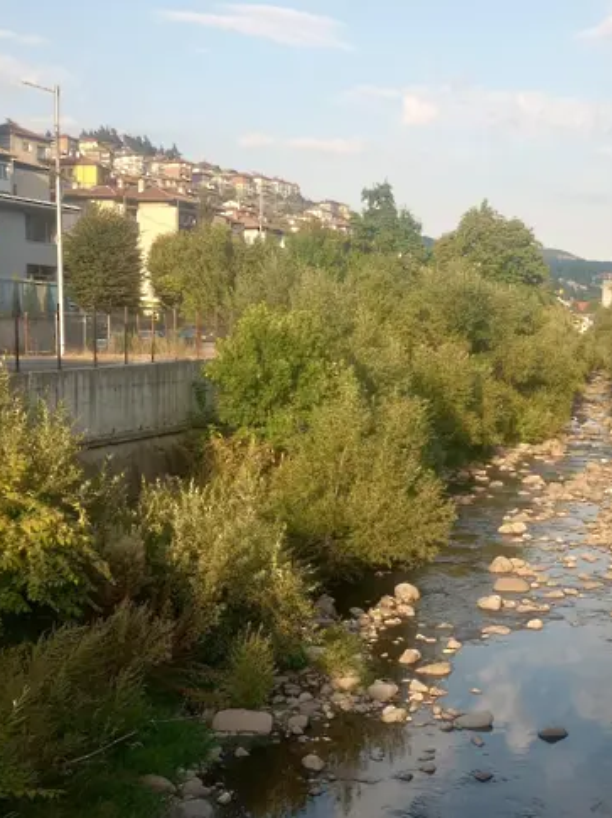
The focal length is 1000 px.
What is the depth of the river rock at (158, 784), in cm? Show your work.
Edges: (141, 780), (176, 787)
True span ≈ 39.9 cm
Span in pixels = √((176 − 141)² + (787 − 780)²) = 36 px
Distance = focal length × true span ÷ span in pixels = 1000 × 39.9 ÷ 36 = 1108.3 cm
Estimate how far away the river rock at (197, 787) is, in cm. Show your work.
Edges: (180, 788), (210, 788)
True span ≈ 35.0 cm
Span in pixels = 210 − 180 = 30 px
Distance = focal length × true span ÷ span in pixels = 1000 × 35.0 ÷ 30 = 1166.7 cm
